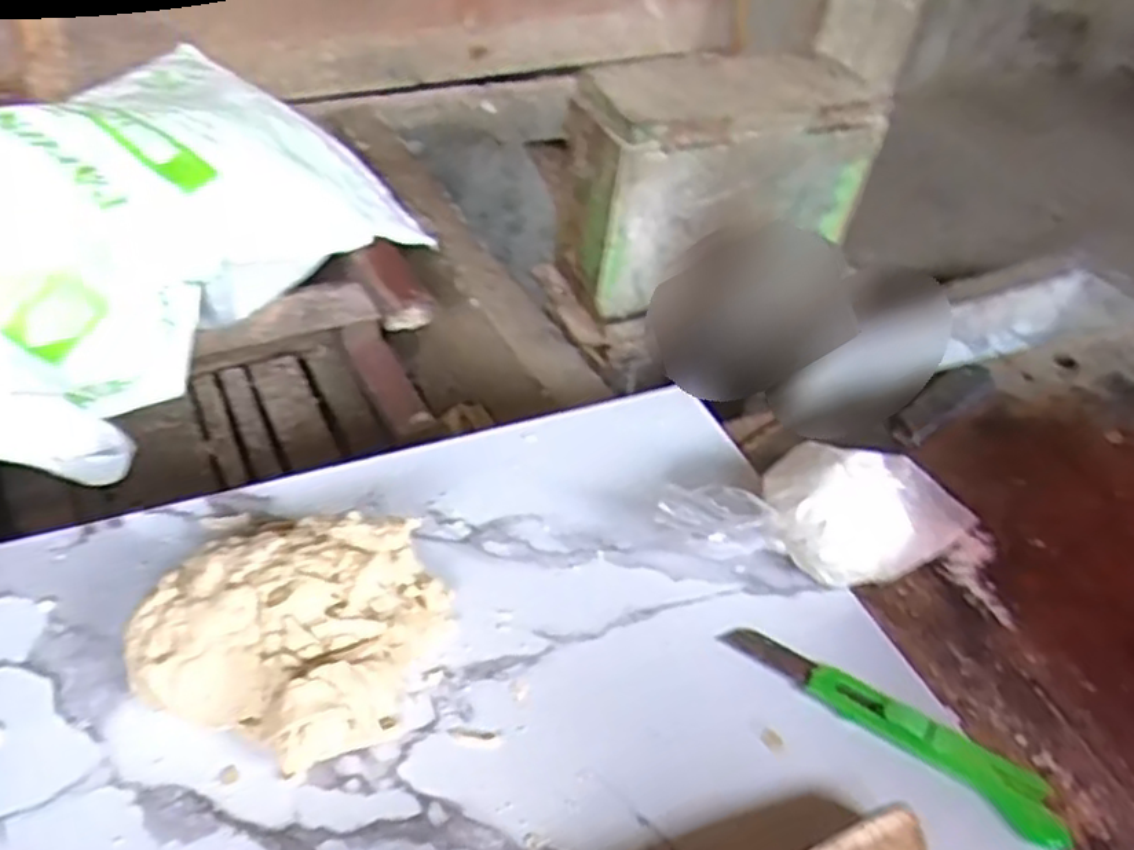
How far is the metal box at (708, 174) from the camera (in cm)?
106.9
